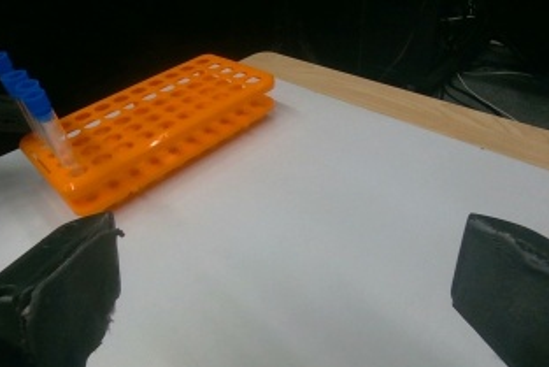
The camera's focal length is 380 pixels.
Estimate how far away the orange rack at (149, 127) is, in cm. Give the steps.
Real size ≈ 24.1 cm
Opposite edges: (47, 181), (269, 75)
Size in pixels = √((269 - 47)² + (181 - 75)²) = 246 px
Distance from the camera = focal length × real size / size in pixels = 380 × 24.1 / 246 = 37.2 cm
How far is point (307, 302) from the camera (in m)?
0.254
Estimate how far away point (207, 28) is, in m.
1.319
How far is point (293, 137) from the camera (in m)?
0.400
